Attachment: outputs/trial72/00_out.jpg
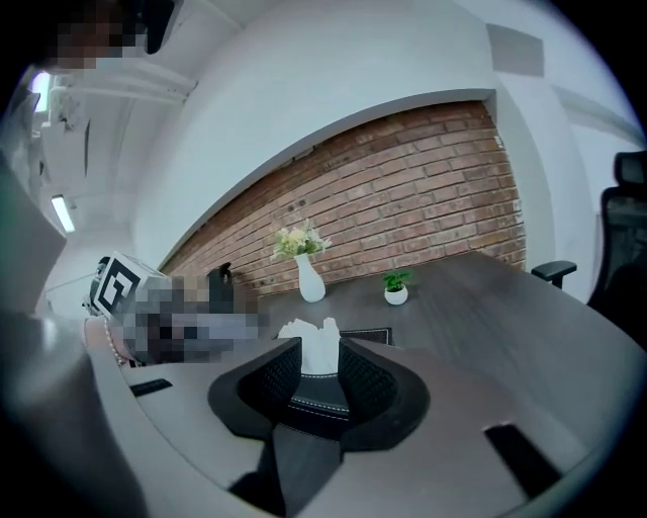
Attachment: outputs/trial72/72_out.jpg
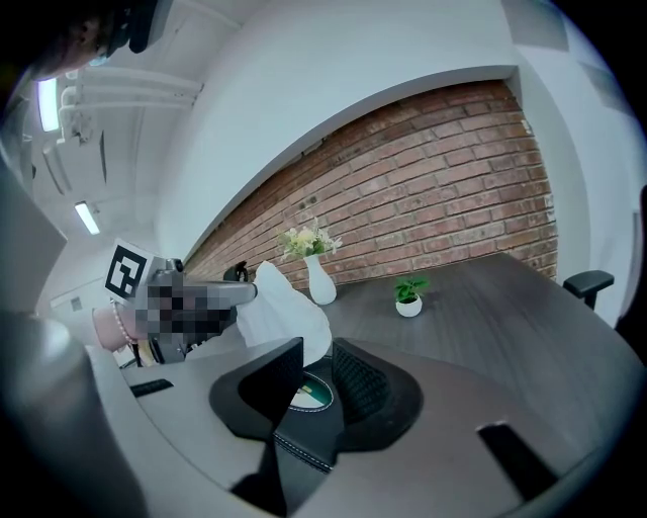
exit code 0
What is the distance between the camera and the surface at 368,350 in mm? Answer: In this image, the depth of the surface at 368,350 is roughly 83 millimeters.
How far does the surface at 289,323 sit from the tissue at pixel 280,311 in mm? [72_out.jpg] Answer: Straight-line distance, the tissue at pixel 280,311 to the surface at 289,323: 20 millimeters.
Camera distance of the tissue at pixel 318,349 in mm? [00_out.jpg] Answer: Relative to the camera, the tissue at pixel 318,349 sits at a depth of 170 millimeters.
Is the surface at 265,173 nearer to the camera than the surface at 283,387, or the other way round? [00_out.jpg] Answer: The surface at 283,387 and the surface at 265,173 differ in depth, and the closer of them is the surface at 283,387.
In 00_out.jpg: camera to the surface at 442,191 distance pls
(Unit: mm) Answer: The z-distance from the camera to the surface at 442,191 is 513 millimeters.
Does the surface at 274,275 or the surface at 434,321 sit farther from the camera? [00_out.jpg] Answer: Comparing how far the surface at 274,275 and the surface at 434,321 are from the camera, the farther is the surface at 274,275.
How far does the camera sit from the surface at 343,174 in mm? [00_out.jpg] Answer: The image puts the surface at 343,174 at a depth of 641 millimeters.
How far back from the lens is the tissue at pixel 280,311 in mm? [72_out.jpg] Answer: Seen from the camera, the tissue at pixel 280,311 lies at a depth of 196 millimeters.
